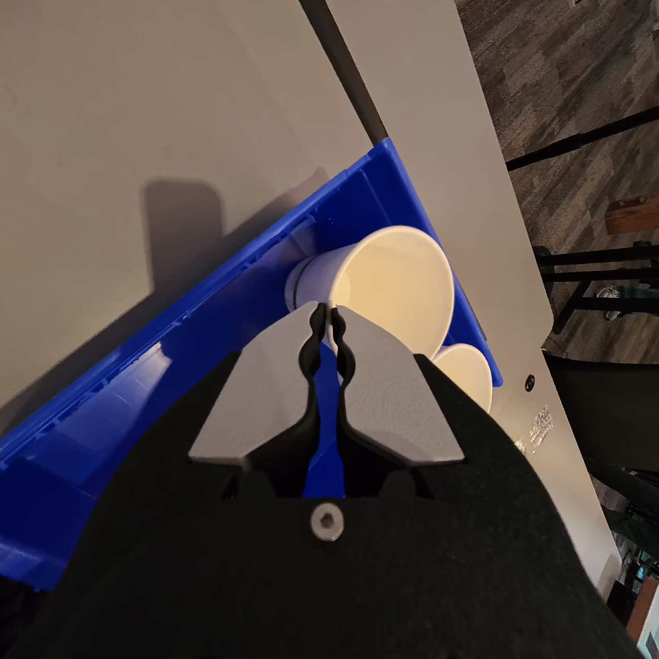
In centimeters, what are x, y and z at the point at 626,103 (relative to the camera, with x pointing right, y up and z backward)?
(222.1, 169.0, -206.7)

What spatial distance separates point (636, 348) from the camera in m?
2.852

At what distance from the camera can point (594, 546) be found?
85.0 cm

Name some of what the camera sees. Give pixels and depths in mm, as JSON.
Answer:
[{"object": "blue bin", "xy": [214, 321], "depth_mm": 214}, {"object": "single white cup", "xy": [392, 285], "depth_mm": 180}]

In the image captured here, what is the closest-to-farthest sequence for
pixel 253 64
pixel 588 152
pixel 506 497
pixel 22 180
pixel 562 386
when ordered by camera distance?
1. pixel 506 497
2. pixel 22 180
3. pixel 253 64
4. pixel 562 386
5. pixel 588 152

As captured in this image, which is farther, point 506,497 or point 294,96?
point 294,96

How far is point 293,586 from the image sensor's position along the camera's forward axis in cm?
4.1

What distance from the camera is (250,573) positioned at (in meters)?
0.043

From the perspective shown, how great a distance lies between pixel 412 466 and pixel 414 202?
0.508 feet

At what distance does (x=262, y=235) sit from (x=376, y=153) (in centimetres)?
8.5

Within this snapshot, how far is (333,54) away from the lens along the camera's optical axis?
0.766ft

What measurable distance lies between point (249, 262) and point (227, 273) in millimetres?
22

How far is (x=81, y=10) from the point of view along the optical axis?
0.524 ft

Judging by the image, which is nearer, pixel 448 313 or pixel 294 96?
pixel 448 313

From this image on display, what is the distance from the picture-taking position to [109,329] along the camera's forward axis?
186 mm

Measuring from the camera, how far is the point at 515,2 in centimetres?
135.6

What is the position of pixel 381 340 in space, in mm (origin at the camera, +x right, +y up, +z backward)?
(19, -4, -101)

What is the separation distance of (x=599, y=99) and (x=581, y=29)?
44.4 cm
